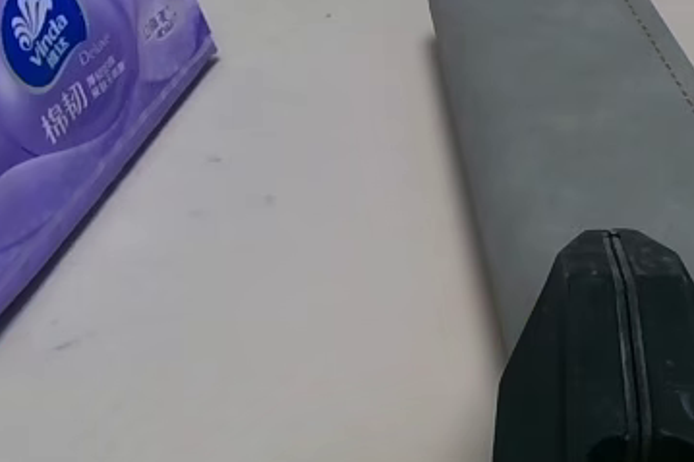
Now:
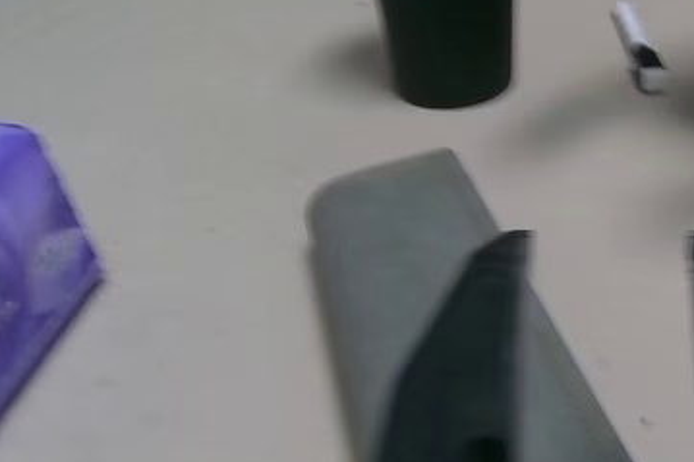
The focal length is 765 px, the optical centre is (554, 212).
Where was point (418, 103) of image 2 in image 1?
out of view
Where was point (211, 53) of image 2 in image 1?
out of view
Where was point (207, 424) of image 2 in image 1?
[321, 208]
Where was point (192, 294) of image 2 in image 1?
[307, 78]
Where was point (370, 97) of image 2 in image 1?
out of view
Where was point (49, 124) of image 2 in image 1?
out of view
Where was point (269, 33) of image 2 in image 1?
out of view
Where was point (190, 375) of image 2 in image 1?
[304, 159]
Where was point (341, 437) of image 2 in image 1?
[465, 234]
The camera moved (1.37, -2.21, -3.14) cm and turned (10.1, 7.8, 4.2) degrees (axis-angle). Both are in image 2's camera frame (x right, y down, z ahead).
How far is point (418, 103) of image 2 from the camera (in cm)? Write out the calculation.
Match in image 1: out of view, so can't triangulate
Depth ≈ 36.8 cm
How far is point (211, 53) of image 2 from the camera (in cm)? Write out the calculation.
Match in image 1: out of view, so can't triangulate
Depth ≈ 43.0 cm
